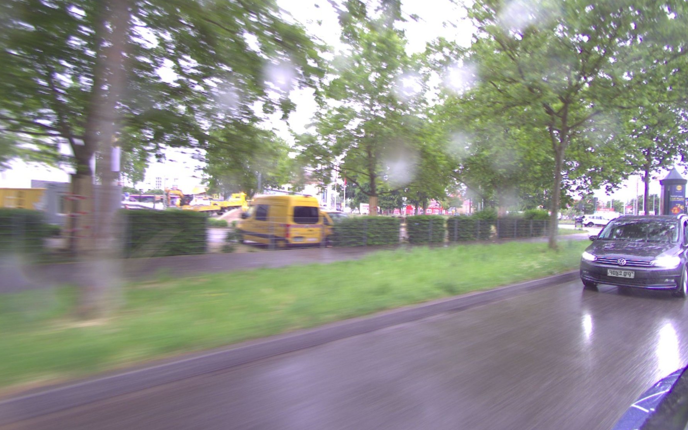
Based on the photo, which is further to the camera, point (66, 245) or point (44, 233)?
point (44, 233)

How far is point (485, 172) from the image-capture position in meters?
29.7

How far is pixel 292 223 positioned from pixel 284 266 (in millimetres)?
6428

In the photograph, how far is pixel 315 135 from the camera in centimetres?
2240

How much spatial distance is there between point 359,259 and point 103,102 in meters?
8.28

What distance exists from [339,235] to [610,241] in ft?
35.6

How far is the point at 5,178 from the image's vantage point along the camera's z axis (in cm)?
1367

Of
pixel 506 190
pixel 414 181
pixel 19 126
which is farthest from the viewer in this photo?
pixel 506 190

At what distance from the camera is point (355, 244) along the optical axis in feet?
57.5

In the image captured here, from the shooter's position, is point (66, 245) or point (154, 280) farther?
point (66, 245)

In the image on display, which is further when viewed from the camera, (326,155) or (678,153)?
(678,153)

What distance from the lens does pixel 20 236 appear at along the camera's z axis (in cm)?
996

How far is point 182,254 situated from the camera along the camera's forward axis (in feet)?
41.2

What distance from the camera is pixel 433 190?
25532 millimetres

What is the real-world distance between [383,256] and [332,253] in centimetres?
253

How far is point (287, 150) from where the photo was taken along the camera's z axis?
19.2 m

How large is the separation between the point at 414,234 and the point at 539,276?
39.4 feet

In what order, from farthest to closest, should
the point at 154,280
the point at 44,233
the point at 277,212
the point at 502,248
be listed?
1. the point at 44,233
2. the point at 277,212
3. the point at 502,248
4. the point at 154,280

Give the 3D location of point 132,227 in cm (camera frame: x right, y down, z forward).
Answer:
(-651, 37, 1168)

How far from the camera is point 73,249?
42.9ft

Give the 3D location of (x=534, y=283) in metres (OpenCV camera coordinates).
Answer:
(4.16, 1.45, 8.53)

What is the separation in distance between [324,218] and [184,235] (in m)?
5.89

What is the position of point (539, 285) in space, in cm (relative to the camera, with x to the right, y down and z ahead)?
(435, 152, 869)
